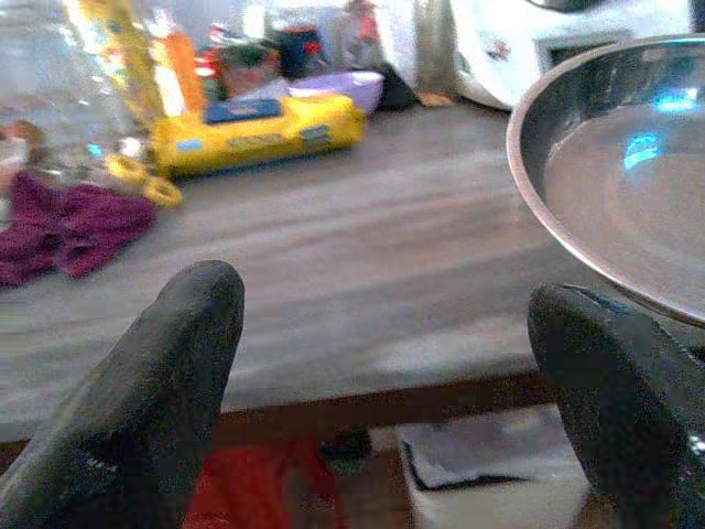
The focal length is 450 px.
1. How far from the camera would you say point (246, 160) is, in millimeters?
Around 501 millimeters
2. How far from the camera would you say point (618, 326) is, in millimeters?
Around 76 millimeters
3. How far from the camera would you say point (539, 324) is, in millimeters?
Around 99 millimeters
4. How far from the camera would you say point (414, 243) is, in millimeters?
Around 315 millimeters
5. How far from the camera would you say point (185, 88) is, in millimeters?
Around 598 millimeters
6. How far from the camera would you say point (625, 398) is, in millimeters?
Around 69 millimeters
